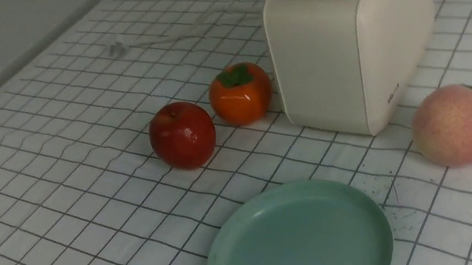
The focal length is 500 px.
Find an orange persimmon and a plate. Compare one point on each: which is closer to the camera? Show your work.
Orange persimmon: at (241, 86), depth ≈ 64.2 cm
Plate: at (300, 255), depth ≈ 50.2 cm
Comparison: 50.2 < 64.2
Closer: plate
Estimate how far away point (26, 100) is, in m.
0.901
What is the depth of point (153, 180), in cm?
64.9
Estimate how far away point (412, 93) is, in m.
0.633
